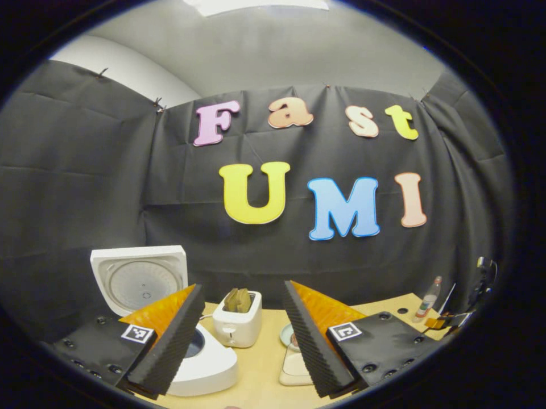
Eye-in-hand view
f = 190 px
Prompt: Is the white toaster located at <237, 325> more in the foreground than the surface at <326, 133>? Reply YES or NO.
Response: YES.

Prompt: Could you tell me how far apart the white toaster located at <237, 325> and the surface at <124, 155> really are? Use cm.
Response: 114.2 centimetres.

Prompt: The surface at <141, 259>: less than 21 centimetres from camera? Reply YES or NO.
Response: NO.

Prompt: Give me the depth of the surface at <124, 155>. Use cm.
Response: 76.9 centimetres.

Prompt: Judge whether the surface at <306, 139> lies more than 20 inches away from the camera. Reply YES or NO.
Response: YES.

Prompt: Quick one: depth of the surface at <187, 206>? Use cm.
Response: 89.8 centimetres.

